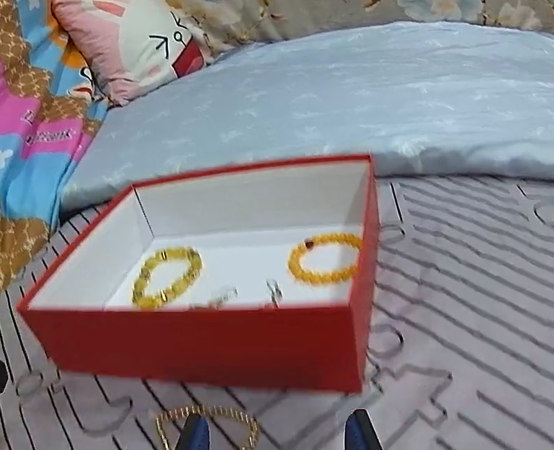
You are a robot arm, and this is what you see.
Prompt: How much distance lies between the spot at pixel 15,342 and the spot at pixel 245,200, point to point?
A. 14.3 cm
B. 24.7 cm
C. 8.3 cm
Response: B

Prompt: How far back from the lens is the spot at pixel 346,99?
A. 461.0 cm
B. 233.4 cm
C. 118.1 cm
D. 59.8 cm
Response: D

Prompt: Please identify which of the spot at pixel 487,150 and the spot at pixel 177,312 is nearest the camera.
A. the spot at pixel 487,150
B. the spot at pixel 177,312
Response: B

